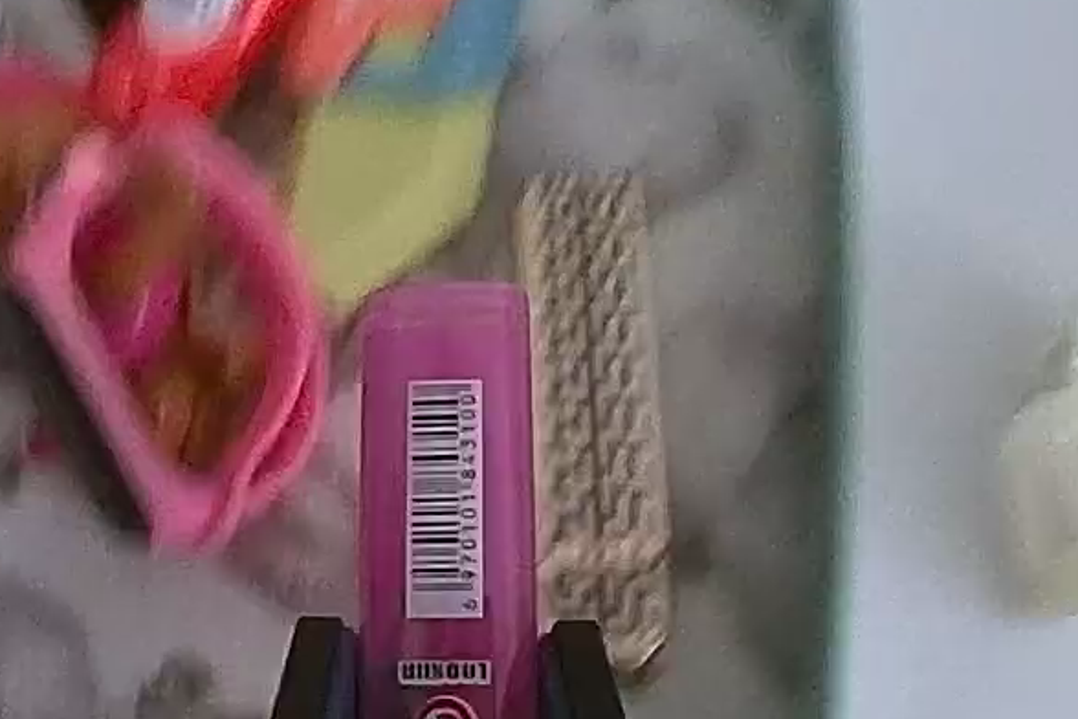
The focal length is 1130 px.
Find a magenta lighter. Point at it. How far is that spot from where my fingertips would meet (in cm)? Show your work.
Where the fingertips would meet: at (441, 667), depth ≈ 12.9 cm
Magenta lighter: at (448, 358), depth ≈ 12.4 cm
Ahead = object depth - fingertip depth = 12.4 - 12.9 = -0.5 cm
Right of the fingertips ≈ 0.1 cm
Down from the fingertips ≈ -3.6 cm
Straight-line distance = sqrt(ahead^2 + right^2 + down^2) = sqrt((-0.5)^2 + 0.1^2 + (-3.6)^2) = 3.6 cm
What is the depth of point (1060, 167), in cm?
19.3
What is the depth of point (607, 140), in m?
0.21
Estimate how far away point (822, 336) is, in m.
0.19
